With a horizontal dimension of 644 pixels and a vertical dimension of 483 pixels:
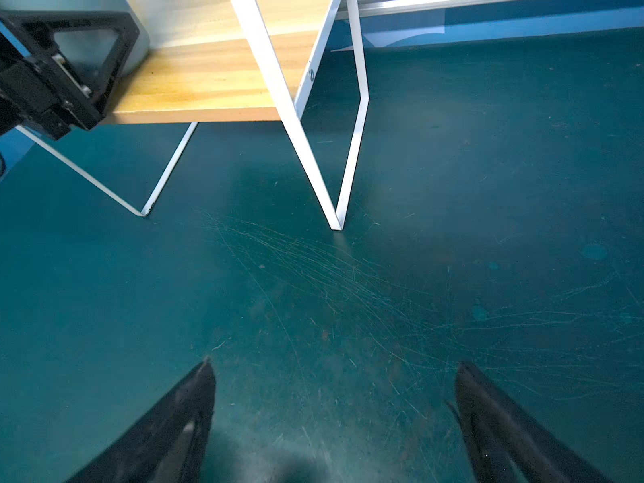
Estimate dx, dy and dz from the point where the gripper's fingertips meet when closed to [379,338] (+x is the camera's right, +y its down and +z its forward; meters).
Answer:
(0.051, 0.037, 0.156)

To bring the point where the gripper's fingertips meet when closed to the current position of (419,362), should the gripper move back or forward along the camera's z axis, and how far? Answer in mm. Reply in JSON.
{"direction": "forward", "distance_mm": 141}

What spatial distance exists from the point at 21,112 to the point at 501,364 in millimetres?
407

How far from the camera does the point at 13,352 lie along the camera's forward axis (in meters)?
0.34

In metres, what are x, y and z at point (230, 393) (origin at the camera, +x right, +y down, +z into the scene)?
(-0.086, 0.134, 0.263)

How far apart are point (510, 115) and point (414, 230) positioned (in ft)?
0.63

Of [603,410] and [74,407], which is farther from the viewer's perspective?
[74,407]

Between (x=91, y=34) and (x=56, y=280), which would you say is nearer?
(x=91, y=34)

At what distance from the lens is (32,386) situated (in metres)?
0.31

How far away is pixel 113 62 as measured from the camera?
0.22 metres

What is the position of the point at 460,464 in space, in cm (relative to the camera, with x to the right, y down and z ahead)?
(10.3, 15.4, 20.5)

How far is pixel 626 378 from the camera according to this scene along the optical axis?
0.20 m

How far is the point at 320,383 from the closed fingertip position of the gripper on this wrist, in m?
0.17

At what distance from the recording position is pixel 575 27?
13.85 inches

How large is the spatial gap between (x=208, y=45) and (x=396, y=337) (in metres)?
0.30

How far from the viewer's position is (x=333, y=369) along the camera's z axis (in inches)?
9.90

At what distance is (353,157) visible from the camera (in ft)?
1.14

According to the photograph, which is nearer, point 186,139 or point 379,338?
point 379,338

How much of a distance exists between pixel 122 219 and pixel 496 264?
1.578ft

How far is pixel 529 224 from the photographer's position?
0.26 m

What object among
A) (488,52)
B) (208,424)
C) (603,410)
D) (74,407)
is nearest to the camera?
(208,424)

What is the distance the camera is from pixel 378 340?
0.830 ft

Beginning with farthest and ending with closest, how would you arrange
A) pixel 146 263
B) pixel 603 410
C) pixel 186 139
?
1. pixel 186 139
2. pixel 146 263
3. pixel 603 410

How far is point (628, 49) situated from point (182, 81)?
0.53m

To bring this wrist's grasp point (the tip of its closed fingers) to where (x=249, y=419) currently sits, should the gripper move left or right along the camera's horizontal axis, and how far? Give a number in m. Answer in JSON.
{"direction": "left", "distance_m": 0.068}

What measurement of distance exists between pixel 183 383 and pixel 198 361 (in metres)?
0.23

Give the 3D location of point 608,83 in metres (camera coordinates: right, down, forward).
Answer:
(0.345, -0.176, 0.308)
